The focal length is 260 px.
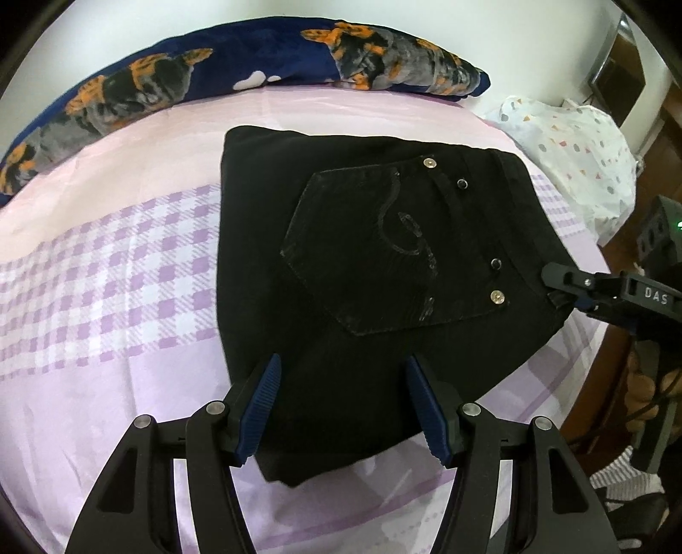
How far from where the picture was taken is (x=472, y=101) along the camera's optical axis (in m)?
0.580

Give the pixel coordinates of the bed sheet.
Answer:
(128, 277)

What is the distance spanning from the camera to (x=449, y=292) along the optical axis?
141 mm

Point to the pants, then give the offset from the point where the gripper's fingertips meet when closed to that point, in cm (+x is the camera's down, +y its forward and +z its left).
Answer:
(384, 264), offset (-4.7, 1.0, -2.3)

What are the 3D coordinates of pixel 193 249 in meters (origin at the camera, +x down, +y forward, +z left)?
(-0.027, 0.164, 0.105)

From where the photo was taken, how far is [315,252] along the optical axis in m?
0.137

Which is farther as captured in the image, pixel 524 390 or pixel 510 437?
pixel 524 390

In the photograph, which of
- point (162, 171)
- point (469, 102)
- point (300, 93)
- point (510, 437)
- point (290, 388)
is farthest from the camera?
point (469, 102)

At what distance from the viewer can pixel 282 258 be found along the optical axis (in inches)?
5.26

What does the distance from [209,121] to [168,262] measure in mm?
212

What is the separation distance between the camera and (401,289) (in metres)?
0.137

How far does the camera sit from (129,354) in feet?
0.393

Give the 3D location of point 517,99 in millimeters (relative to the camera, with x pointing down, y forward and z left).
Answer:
(-659, 581, -614)

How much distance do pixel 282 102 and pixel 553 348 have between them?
431 mm

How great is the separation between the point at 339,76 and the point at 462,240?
0.375m

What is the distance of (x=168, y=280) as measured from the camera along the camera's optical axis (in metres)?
0.149

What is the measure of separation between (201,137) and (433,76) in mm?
439

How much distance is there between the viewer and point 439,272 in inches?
5.67

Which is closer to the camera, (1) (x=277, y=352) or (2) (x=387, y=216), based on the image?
(1) (x=277, y=352)
